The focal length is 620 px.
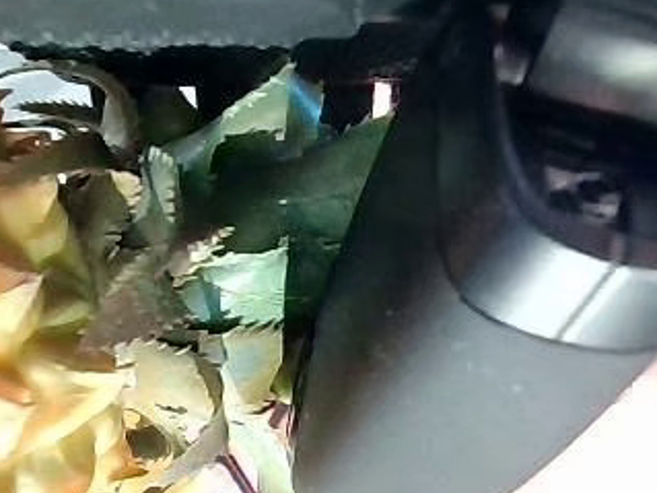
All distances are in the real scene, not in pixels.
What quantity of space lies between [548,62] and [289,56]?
0.034m

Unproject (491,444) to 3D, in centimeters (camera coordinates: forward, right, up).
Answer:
(7.1, 1.8, -2.3)

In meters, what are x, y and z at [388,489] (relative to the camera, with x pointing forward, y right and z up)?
(0.085, 0.008, -0.034)

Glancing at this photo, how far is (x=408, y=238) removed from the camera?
0.062 meters

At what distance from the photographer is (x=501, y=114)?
54 millimetres

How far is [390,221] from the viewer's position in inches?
2.56

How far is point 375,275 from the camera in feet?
0.224

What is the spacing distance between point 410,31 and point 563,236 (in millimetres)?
29

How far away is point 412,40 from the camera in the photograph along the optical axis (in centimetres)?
7.0

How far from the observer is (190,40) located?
6.3 cm

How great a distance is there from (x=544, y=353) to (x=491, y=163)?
18 millimetres

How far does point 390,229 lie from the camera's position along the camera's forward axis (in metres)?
0.065

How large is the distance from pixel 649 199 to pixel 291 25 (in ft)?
0.119

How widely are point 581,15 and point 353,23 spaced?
20 millimetres

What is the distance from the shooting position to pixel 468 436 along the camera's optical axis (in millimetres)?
71

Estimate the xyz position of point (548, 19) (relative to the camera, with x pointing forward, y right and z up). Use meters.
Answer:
(0.053, 0.018, 0.018)

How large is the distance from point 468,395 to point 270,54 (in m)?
0.047

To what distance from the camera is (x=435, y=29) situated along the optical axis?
0.064 meters
